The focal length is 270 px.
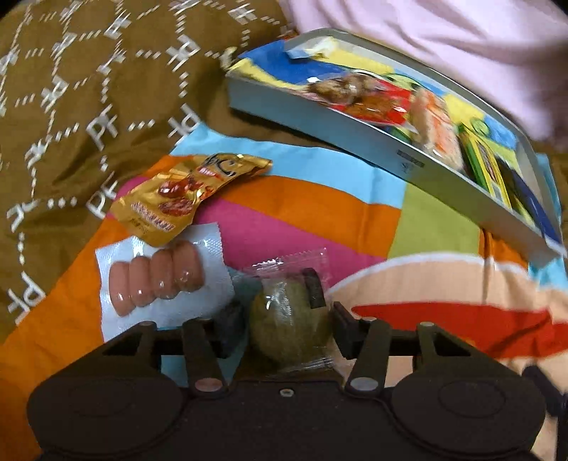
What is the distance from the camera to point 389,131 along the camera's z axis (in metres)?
0.184

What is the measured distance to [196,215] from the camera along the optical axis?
16.2cm

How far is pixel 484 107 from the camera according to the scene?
274mm

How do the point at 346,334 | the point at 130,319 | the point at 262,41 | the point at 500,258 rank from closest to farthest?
the point at 346,334
the point at 130,319
the point at 500,258
the point at 262,41

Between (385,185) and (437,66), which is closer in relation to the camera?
(385,185)

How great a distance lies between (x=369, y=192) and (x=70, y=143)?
0.236m

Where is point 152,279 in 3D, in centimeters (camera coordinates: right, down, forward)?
(-7.8, 2.0, 13.9)

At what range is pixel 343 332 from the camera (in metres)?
0.112

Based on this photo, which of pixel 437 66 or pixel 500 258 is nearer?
pixel 500 258

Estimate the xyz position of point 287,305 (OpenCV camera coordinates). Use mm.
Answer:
(0, 31, 135)

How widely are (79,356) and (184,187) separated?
0.125 m

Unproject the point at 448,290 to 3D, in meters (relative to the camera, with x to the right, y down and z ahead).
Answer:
(0.118, 0.033, 0.167)

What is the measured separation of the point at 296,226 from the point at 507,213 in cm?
16.9

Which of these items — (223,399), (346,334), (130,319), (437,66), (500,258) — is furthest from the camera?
(437,66)

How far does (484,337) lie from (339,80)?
253mm

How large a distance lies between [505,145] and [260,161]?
0.360m

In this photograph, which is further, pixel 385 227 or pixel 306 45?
pixel 306 45

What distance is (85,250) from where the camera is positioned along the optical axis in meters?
0.146

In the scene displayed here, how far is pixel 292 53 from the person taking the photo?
0.253 meters

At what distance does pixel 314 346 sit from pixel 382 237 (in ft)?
0.297

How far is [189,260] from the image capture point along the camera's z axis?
0.143 metres

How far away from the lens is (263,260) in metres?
0.166

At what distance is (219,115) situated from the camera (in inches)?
8.94
